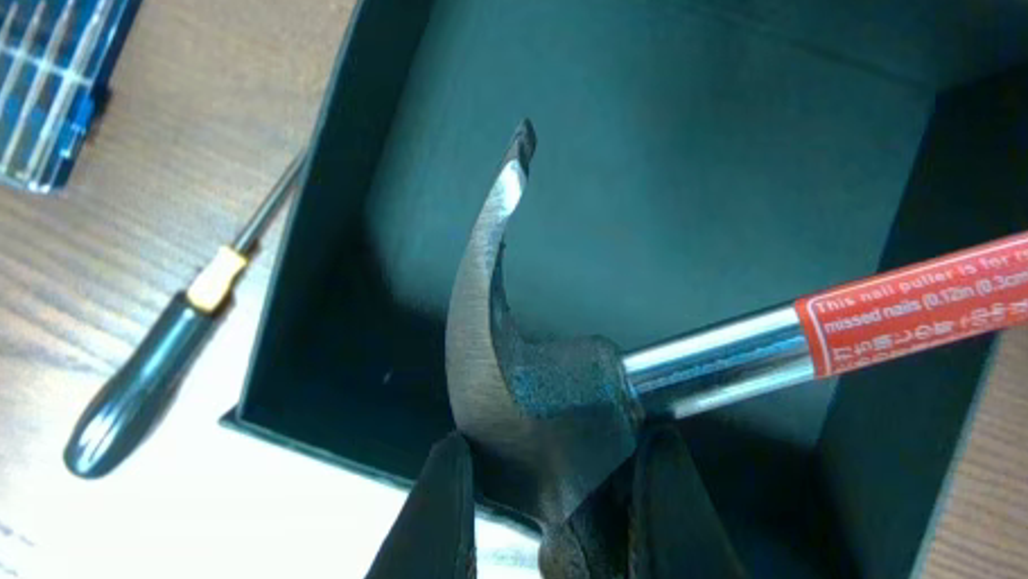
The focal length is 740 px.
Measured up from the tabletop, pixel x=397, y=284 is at 0.0 cm.
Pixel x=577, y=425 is 19.5 cm above the tabletop.
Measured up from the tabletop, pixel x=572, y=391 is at 19.3 cm.
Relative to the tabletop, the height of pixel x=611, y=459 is 19.6 cm.
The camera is 28.0 cm above the tabletop.
